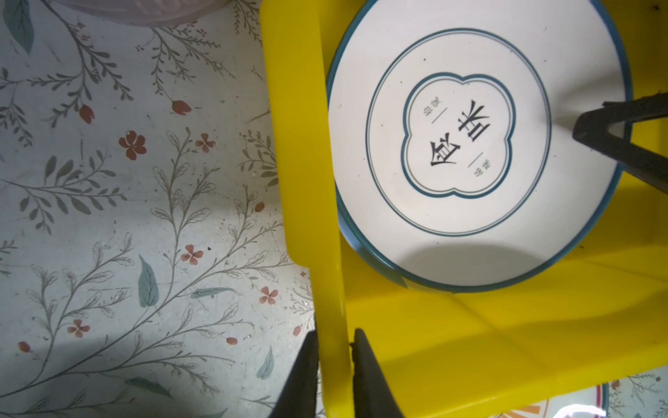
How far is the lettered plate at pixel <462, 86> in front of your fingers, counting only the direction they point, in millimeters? about 118 mm
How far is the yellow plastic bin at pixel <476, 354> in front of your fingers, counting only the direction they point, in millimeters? about 16 mm
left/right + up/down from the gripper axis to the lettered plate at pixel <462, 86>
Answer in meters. 0.091 m to the right and 0.086 m up
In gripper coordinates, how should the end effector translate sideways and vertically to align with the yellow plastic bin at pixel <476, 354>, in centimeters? 7.6 cm to the right and 3.1 cm down
